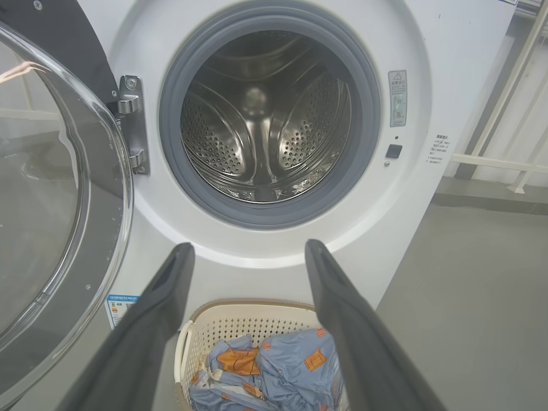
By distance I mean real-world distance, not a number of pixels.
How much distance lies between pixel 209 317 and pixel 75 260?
0.295 metres

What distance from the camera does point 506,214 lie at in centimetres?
139.6

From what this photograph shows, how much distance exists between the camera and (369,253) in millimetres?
545

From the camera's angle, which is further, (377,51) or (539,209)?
(539,209)

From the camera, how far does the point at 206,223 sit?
474 millimetres

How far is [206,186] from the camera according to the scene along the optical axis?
1.456ft

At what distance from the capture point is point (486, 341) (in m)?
0.724

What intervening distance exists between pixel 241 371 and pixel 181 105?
1.568 ft

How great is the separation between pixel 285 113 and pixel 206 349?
45.9cm

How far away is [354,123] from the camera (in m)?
0.426

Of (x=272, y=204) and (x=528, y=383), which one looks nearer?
(x=272, y=204)

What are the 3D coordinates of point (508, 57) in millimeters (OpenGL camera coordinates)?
(909, 575, -1103)

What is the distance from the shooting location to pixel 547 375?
656mm

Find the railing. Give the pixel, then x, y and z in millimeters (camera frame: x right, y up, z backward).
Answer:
(536, 165), at (1213, 183, -1340)

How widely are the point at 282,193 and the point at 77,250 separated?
0.308 metres

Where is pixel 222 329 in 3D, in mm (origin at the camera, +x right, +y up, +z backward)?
(-102, -247, -567)

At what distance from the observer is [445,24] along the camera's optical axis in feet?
1.166
